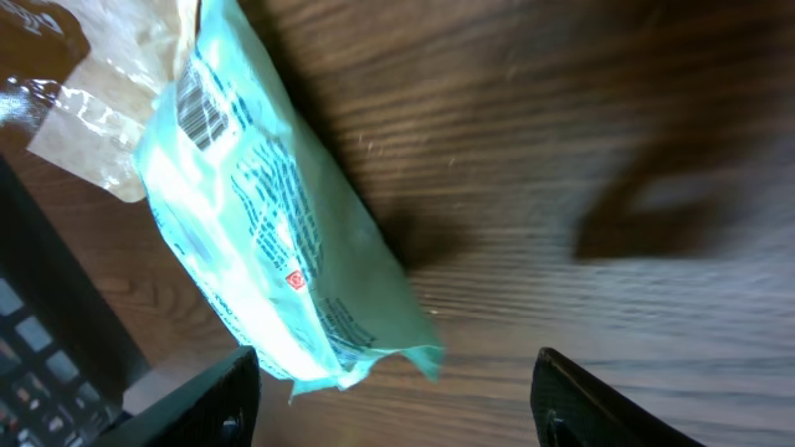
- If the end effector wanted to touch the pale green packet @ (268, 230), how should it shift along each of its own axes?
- Move 1.4in left, 0.8in up and 1.3in forward.
